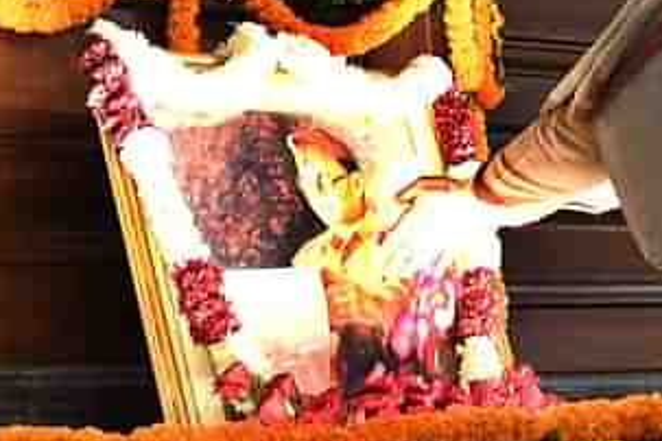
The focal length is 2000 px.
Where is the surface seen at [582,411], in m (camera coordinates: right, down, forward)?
(0.35, 0.27, 2.81)

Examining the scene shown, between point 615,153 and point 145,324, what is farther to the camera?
point 145,324

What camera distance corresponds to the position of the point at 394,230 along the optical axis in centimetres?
335

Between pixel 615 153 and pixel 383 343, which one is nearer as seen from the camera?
pixel 615 153

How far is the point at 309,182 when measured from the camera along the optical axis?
333cm

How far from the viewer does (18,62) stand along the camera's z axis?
3.30 metres

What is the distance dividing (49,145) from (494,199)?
30.9 inches

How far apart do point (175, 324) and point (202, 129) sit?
0.36 m

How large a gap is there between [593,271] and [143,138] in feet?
4.20

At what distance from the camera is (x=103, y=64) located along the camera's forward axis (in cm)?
318

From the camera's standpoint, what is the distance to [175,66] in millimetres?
3243

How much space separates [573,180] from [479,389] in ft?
1.92

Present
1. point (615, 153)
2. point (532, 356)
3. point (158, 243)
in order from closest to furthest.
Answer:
point (615, 153) → point (158, 243) → point (532, 356)

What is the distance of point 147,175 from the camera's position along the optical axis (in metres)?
3.13

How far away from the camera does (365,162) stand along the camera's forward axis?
3.41 m

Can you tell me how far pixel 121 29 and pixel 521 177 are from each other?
2.50ft

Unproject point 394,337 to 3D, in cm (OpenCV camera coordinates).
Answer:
(10, 19, 326)

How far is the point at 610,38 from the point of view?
251cm

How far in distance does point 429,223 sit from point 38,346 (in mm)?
676

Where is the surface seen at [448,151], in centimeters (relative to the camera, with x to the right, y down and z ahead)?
(21, -12, 350)

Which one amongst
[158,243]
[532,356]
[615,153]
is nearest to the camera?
[615,153]

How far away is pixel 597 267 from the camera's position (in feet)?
13.4
